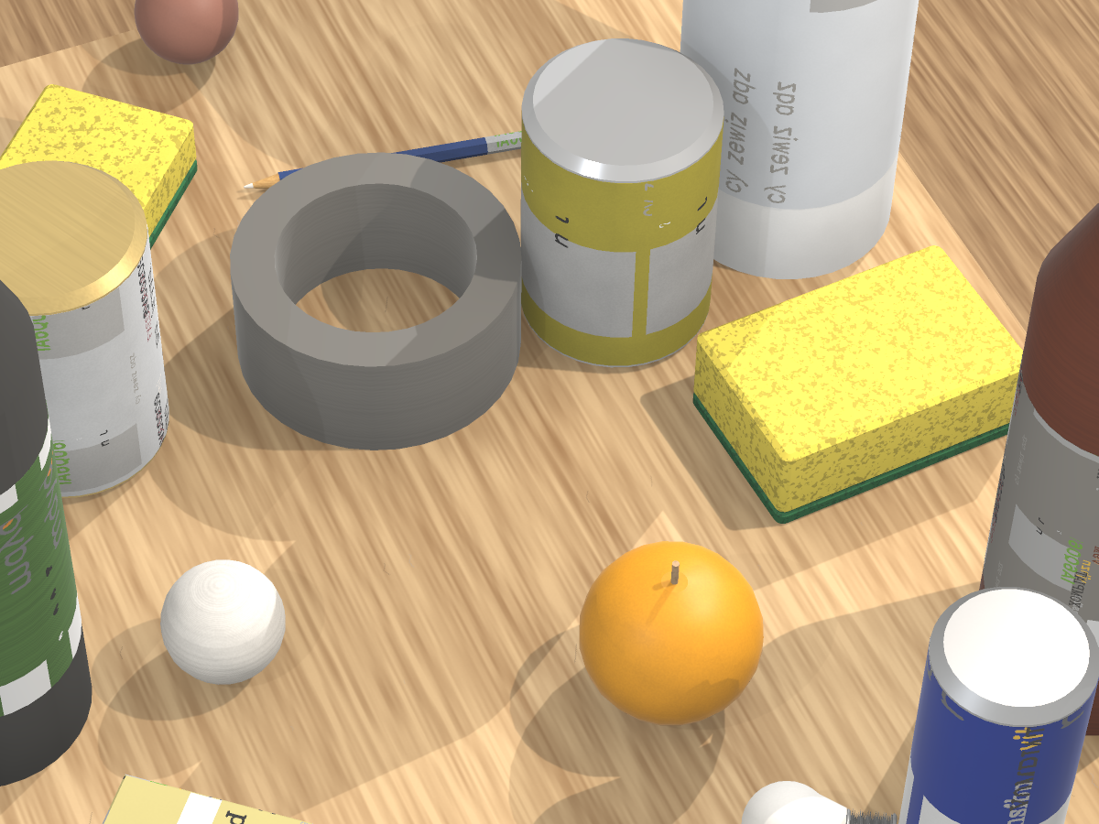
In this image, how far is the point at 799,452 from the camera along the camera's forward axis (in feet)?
3.915

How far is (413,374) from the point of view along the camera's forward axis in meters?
1.212

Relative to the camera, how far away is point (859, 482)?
122.4 centimetres

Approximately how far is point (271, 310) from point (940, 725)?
0.325 metres

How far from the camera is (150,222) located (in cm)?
129.6

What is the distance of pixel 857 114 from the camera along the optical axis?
123.8cm

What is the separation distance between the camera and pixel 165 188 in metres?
1.302

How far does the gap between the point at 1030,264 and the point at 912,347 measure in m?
1.370

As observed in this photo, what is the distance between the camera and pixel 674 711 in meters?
1.133

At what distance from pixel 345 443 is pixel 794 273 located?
0.635 ft

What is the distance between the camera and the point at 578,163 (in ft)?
3.900

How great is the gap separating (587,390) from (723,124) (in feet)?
0.373

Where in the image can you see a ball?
(223,622)

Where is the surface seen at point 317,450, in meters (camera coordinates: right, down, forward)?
(-0.087, 0.015, 1.241)

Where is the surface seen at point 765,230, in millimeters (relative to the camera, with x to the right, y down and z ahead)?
(83, -70, 1281)

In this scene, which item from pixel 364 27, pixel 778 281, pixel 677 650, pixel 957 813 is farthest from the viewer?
pixel 364 27

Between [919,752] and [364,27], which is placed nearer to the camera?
[919,752]

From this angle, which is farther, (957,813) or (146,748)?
(146,748)
